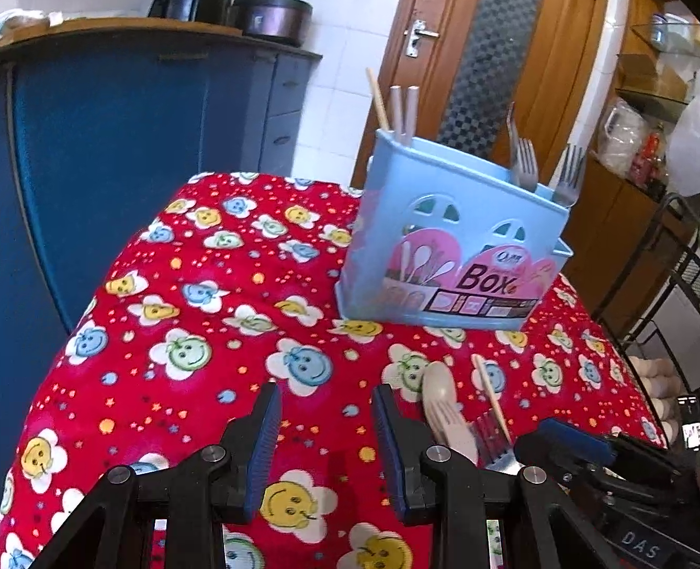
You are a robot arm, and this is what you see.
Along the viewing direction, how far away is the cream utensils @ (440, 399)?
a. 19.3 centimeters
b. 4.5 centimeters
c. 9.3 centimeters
a. 19.3 centimeters
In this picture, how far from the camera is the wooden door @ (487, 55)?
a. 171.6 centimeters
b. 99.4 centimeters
b. 99.4 centimeters
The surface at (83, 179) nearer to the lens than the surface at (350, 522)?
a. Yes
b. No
b. No
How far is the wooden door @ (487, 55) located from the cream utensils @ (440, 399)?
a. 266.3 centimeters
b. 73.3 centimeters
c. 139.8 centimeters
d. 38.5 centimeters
c. 139.8 centimeters
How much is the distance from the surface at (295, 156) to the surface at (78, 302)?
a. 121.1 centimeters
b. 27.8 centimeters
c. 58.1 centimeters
a. 121.1 centimeters
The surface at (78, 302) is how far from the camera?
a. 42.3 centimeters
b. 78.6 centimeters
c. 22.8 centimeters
a. 42.3 centimeters
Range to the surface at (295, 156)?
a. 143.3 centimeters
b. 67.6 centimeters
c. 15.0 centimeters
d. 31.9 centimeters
a. 143.3 centimeters
